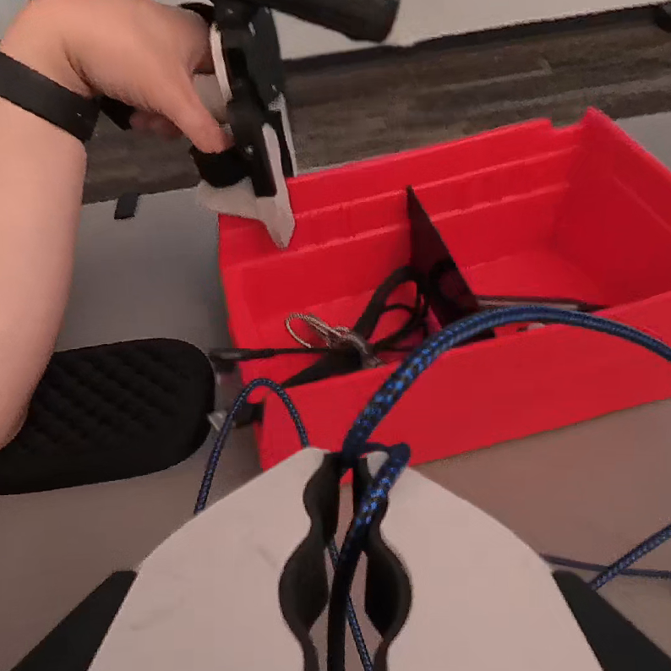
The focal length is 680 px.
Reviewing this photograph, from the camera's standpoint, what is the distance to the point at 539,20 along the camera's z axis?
296.5cm

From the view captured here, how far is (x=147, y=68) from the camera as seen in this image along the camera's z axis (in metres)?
0.446

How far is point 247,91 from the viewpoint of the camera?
449 millimetres

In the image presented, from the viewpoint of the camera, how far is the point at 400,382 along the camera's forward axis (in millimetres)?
127

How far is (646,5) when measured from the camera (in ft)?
9.605

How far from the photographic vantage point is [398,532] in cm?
9.9
